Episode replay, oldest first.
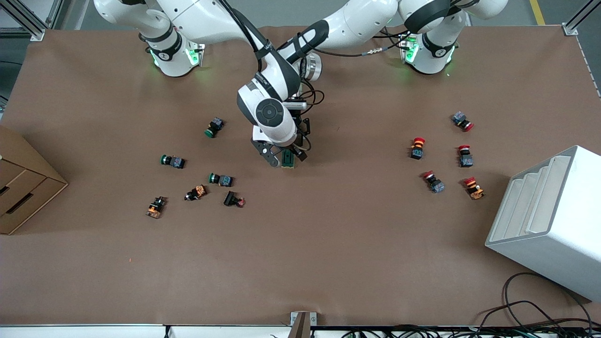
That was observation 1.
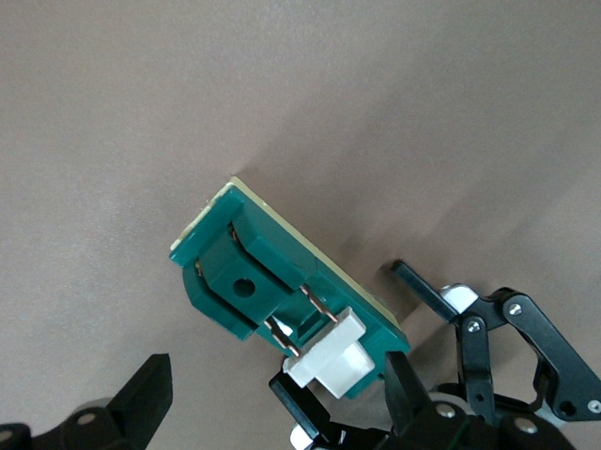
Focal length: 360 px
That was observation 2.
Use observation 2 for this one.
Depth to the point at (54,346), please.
7.8 in
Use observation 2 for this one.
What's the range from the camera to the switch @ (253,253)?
5.5 in
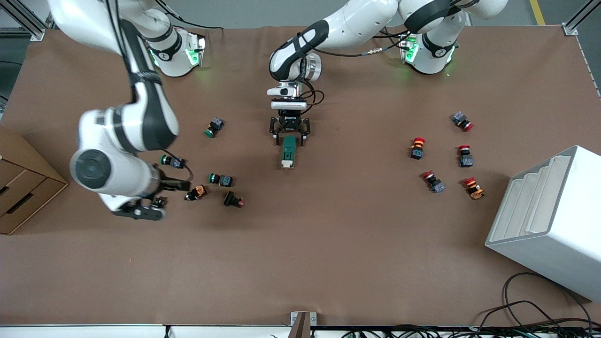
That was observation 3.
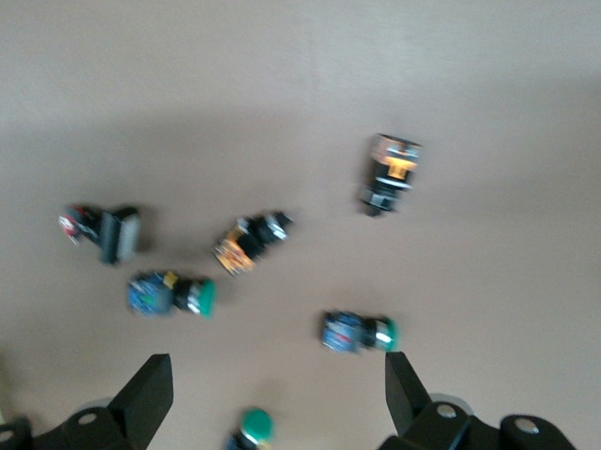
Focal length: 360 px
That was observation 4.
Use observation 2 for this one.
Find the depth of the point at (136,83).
6.4 in
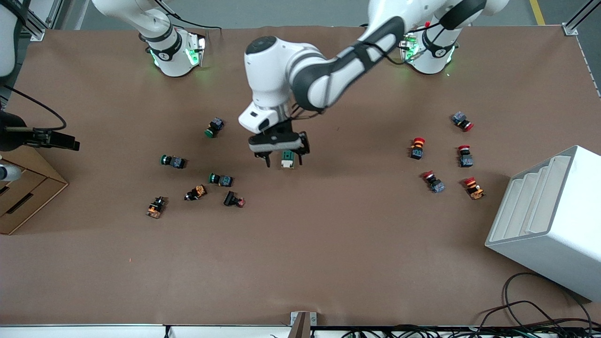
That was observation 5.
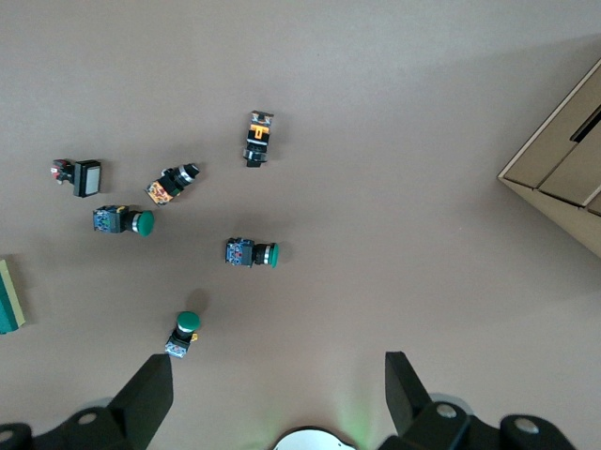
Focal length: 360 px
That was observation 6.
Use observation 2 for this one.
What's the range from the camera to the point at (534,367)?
8.9 in
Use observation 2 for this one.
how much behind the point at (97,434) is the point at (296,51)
2.6 in
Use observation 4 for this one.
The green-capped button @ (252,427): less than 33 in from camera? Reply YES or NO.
YES
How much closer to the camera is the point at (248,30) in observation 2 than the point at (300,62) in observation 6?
13.1 in
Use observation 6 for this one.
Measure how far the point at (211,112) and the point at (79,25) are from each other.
7.8 in
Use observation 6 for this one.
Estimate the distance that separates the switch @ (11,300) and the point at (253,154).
18.8 in
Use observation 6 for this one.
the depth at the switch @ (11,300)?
23.4 in
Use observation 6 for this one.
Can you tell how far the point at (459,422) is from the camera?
3.9 in
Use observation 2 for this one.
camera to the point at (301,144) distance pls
6.9 in
